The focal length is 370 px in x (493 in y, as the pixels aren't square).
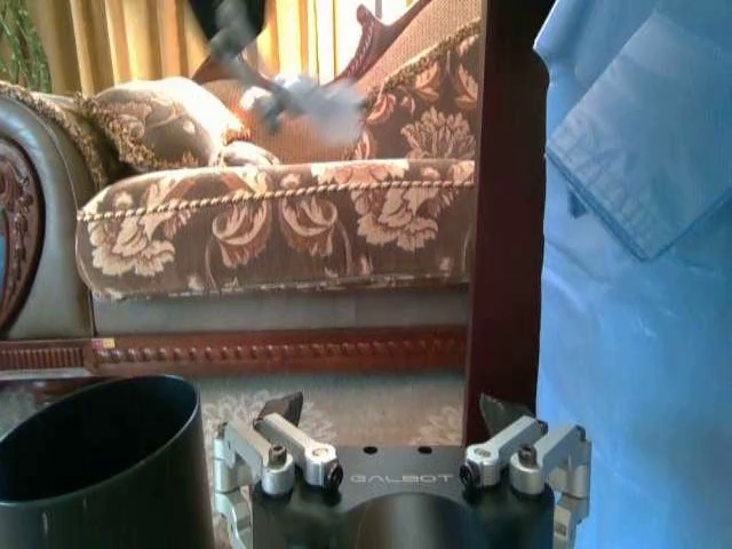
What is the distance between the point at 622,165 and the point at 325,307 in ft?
2.664

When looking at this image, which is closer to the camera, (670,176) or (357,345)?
(670,176)

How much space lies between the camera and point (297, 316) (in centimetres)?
94.4

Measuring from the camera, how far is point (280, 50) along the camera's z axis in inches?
86.41

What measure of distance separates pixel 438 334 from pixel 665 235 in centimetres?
82.6

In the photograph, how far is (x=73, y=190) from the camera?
0.878 meters

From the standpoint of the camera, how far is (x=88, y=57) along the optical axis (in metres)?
2.172

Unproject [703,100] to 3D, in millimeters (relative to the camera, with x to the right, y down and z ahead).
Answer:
(137, -56, 151)

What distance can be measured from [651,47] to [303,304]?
0.829 metres

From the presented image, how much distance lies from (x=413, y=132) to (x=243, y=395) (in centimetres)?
90.9

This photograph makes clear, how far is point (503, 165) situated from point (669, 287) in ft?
1.204

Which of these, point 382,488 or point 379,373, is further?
point 379,373

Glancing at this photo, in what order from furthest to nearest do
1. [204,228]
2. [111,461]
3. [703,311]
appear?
[204,228] → [111,461] → [703,311]

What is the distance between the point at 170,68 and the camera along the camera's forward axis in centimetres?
222.4

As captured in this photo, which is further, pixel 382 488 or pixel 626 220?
pixel 626 220

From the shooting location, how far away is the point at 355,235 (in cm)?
84.2

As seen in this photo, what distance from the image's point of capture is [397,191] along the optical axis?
33.44 inches

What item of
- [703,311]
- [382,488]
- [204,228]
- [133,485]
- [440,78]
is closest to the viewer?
[382,488]

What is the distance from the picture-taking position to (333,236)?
0.841 m

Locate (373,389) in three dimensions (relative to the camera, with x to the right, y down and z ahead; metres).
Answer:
(0.010, 0.223, 1.024)

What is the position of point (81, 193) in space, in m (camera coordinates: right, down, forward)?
(-0.696, -0.159, 0.890)

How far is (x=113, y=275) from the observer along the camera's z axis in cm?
83.6

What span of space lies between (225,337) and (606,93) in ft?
3.044
